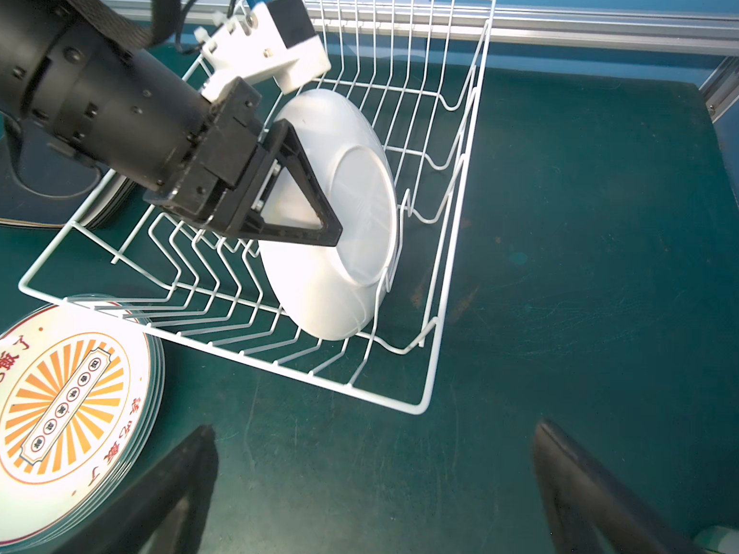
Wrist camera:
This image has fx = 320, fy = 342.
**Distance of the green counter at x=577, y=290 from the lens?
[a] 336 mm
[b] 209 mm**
[a] 336 mm

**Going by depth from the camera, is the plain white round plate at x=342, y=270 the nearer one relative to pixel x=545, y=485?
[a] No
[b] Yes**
[a] No

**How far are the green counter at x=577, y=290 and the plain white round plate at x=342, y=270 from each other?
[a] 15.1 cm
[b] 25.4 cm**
[b] 25.4 cm

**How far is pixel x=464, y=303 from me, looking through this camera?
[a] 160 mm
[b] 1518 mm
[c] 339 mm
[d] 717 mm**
[c] 339 mm

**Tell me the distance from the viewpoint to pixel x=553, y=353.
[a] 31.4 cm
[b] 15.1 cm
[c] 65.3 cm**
[a] 31.4 cm

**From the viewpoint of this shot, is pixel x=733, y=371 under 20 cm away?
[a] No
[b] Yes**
[a] No

